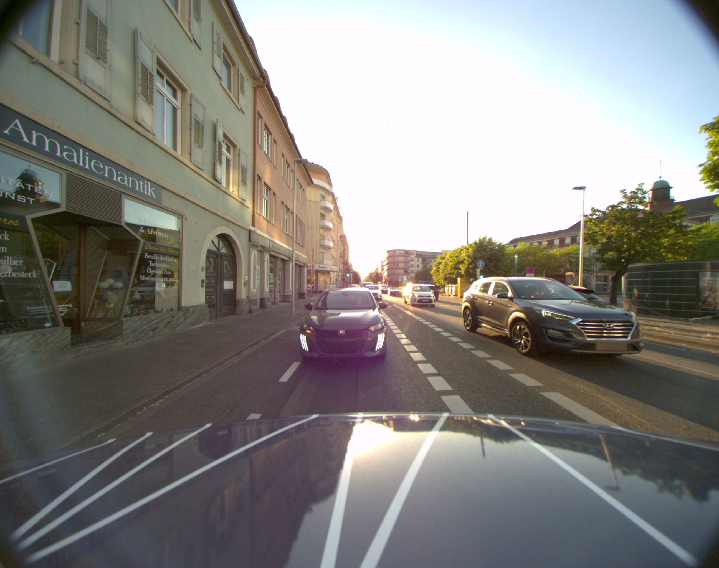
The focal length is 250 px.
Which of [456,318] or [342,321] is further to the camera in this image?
[456,318]

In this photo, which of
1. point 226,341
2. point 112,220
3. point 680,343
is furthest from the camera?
point 680,343

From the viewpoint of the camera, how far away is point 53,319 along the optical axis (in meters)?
4.77

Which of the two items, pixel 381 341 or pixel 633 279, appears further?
pixel 633 279

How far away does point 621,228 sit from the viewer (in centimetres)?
1571

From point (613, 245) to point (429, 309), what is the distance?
570 inches

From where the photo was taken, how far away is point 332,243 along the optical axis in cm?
4203

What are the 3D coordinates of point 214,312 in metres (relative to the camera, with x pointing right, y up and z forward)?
(-5.42, -0.97, 9.35)

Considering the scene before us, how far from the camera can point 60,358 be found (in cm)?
426

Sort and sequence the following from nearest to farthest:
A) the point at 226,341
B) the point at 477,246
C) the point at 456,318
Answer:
the point at 226,341, the point at 456,318, the point at 477,246

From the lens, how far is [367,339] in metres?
4.64

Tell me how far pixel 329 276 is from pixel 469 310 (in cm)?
3617

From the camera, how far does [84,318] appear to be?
17.7ft

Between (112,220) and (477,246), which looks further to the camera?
(477,246)

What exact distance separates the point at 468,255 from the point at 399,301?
490 inches

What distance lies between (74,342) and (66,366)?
927 mm

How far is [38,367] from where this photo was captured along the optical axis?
13.1 ft

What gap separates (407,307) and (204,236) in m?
12.4

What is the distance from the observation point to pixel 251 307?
11558mm

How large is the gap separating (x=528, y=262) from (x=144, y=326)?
7650 centimetres

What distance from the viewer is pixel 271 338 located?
7.20 metres

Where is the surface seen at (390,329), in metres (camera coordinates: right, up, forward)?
(1.06, -1.54, 9.04)

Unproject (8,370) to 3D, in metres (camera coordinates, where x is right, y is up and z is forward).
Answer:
(-5.09, -1.21, 3.65)
